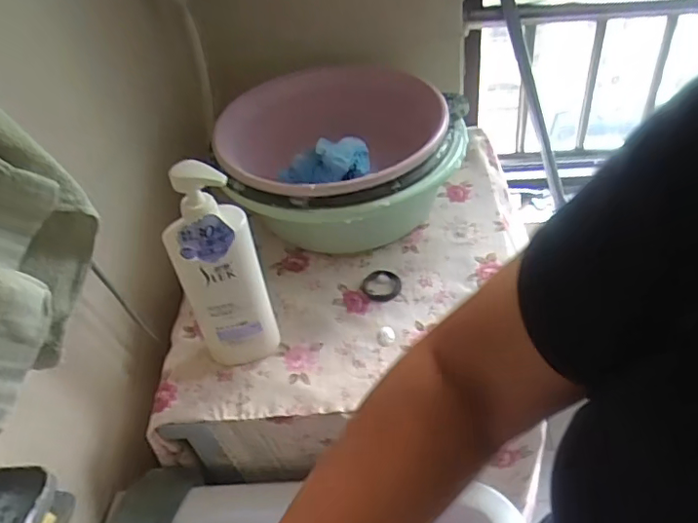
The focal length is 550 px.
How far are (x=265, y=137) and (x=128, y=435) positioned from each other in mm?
565

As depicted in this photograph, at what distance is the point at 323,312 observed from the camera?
76.5 centimetres

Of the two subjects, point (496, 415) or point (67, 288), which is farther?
point (67, 288)

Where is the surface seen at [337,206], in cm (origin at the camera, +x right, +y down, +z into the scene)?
(-1.3, -7.0, 71.3)

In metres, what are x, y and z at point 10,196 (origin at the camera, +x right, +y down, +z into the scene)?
(-0.227, -0.044, 0.399)

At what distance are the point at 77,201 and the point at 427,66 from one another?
2.752ft

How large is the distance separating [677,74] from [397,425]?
109.7cm

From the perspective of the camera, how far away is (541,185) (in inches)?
51.36

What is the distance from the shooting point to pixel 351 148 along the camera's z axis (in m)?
0.85

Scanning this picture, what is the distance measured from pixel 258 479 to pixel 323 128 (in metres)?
0.61

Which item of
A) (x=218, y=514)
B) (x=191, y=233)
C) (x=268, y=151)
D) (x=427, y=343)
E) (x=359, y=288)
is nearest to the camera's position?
(x=427, y=343)

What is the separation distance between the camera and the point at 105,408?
0.71 metres

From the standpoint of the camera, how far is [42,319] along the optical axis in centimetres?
39.0

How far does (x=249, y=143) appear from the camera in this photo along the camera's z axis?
105.8 centimetres

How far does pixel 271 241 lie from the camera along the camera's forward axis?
866 mm

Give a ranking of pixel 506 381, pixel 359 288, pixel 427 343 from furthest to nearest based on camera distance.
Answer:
pixel 359 288
pixel 427 343
pixel 506 381

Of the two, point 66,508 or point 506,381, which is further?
point 66,508

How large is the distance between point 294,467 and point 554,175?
2.653ft

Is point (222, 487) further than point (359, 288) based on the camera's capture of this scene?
No

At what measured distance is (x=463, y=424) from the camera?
11.69 inches

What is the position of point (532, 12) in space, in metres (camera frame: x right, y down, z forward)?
(0.333, -0.451, 0.973)

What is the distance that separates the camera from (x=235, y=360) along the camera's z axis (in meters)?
0.71

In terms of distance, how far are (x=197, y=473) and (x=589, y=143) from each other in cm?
115.7
